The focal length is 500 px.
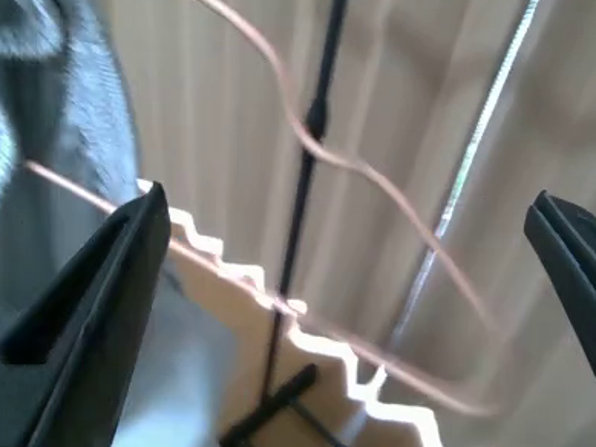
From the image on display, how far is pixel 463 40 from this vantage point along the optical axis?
2.211 feet

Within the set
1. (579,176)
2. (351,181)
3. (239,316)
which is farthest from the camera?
(239,316)

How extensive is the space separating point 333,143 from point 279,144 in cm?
13.2

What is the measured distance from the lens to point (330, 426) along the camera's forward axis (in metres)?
1.113

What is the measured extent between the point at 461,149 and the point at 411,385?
23.65 inches

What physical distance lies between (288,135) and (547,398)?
70.2cm

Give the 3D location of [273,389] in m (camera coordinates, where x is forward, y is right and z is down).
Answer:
(1.163, -0.056, 0.392)

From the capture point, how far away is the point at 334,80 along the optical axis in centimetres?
85.3

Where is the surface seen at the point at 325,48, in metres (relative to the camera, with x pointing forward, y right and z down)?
(0.828, 0.047, -0.292)

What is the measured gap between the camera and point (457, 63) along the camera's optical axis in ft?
2.292

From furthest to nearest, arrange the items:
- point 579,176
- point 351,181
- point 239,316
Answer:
point 239,316, point 351,181, point 579,176

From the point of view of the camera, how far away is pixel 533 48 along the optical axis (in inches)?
24.58

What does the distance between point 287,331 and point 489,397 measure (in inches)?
20.07

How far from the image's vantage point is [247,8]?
0.878 metres

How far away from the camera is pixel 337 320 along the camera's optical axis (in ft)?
3.945

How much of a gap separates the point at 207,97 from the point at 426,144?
50.8 cm

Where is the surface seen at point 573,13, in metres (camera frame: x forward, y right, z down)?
(0.578, 0.330, -0.252)

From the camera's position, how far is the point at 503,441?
1030 millimetres

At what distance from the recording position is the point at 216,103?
107.2 centimetres

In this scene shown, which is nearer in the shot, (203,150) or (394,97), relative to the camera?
(394,97)

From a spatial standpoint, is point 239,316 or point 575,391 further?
point 239,316

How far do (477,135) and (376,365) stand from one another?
25.25 inches

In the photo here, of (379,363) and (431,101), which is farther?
(379,363)
